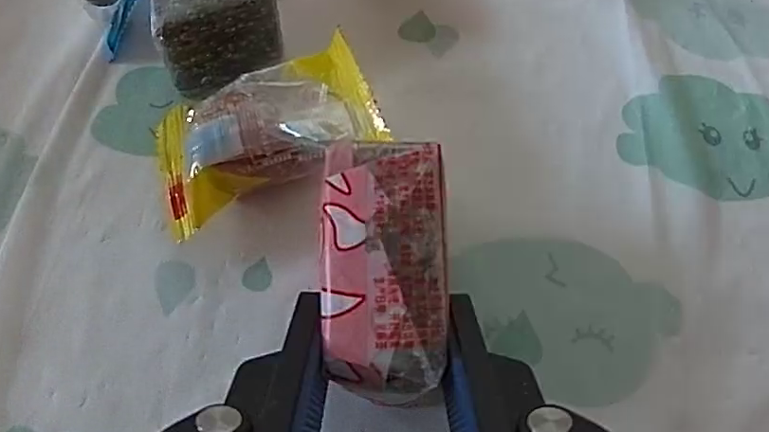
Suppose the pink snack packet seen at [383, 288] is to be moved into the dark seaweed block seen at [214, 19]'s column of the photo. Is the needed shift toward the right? no
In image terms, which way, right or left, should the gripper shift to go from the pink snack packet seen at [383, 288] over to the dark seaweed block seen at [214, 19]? left
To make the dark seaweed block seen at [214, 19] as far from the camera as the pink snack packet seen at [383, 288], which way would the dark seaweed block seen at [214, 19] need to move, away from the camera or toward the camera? toward the camera
